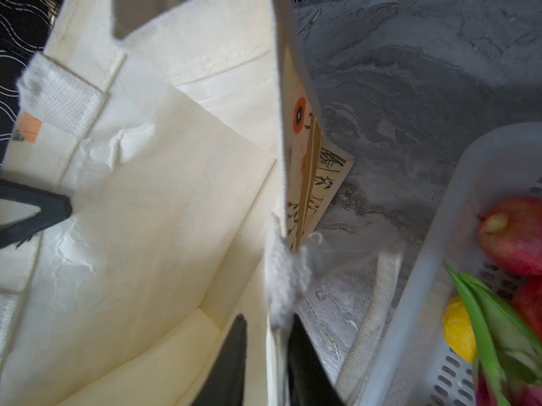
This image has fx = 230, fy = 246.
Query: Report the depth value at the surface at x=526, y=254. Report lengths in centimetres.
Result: 18.1 cm
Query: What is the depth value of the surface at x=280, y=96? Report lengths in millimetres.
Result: 68 mm
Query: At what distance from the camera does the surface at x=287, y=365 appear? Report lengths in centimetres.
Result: 7.1 cm
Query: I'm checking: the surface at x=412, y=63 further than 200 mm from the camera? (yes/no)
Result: Yes
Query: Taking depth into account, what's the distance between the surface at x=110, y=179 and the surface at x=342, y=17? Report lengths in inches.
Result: 17.9 in
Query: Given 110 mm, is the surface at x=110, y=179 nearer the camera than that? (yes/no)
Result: No
